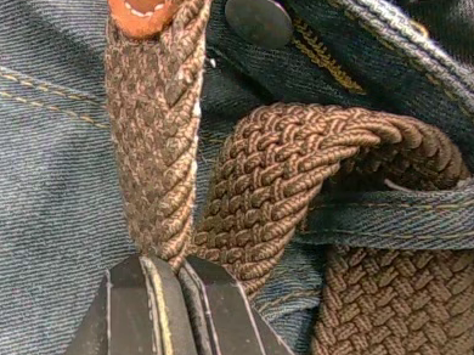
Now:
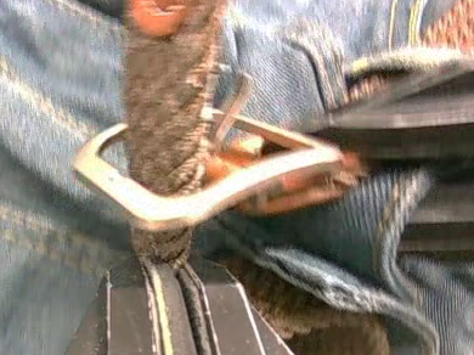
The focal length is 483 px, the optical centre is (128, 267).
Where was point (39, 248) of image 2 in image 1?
[85, 117]
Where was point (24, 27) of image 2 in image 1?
out of view
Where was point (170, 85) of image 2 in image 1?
moved
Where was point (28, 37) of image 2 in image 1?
out of view
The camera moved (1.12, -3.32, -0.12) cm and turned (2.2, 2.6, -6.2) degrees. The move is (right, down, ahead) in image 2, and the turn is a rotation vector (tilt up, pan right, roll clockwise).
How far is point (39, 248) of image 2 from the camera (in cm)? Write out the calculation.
Match in image 1: (85, 117)
Lens distortion: small
Corrected for the turn = (85, 117) rotated by (-2.2, -2.6, 6.2) degrees = (79, 132)
Shift in y = 132 - 248 = -116 px
Pixels from centre = 132 - 267 = -135 px
Depth = (focal length * move down - pixels from centre * move ahead) / shift = (483 * (-3.32) - (-135) * (-0.12)) / (-116) = (-1603.56 - 16.2) / (-116) = -1619.76 / (-116) = 14.0 cm
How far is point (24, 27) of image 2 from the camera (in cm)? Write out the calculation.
Match in image 1: out of view, so can't triangulate
Depth ≈ 14.8 cm
